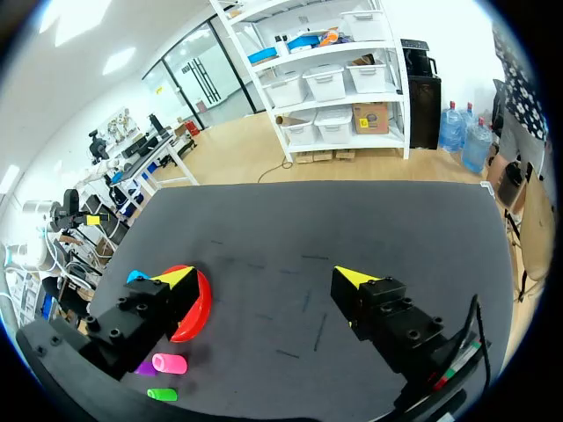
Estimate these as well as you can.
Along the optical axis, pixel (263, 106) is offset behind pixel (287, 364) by 3.05 metres.
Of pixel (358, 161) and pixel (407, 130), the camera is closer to pixel (407, 130).
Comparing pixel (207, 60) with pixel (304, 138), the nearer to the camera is pixel (304, 138).
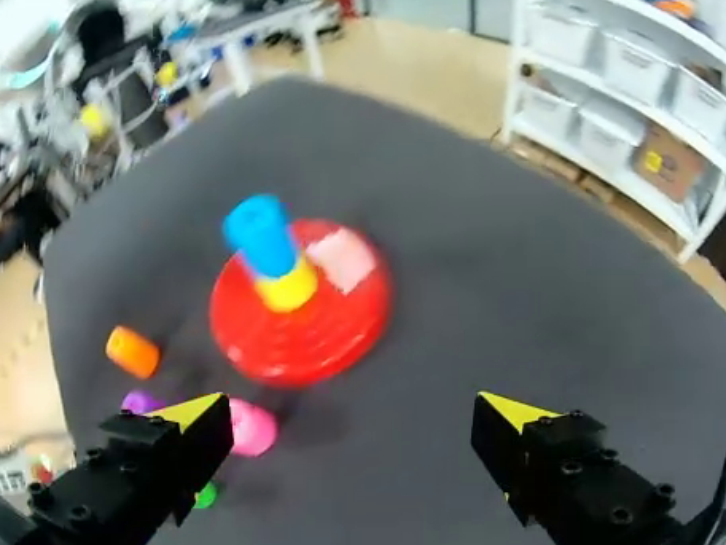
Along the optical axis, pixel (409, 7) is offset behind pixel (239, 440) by 2.79 metres.
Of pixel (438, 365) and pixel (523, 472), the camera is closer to pixel (523, 472).
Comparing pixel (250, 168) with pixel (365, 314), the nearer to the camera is pixel (365, 314).
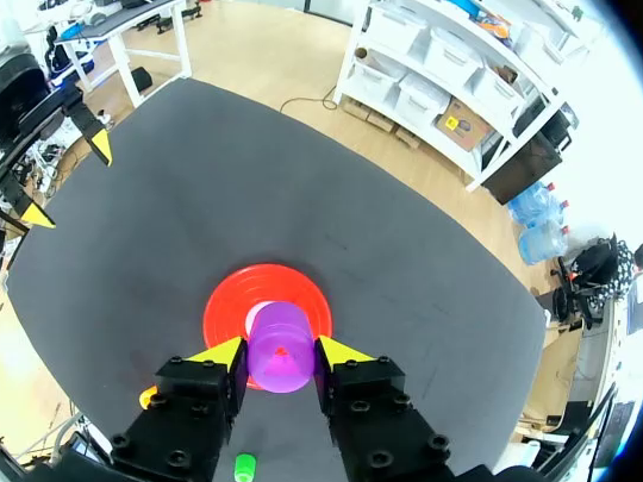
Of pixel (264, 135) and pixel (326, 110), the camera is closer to pixel (264, 135).
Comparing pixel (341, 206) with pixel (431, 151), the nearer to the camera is pixel (341, 206).
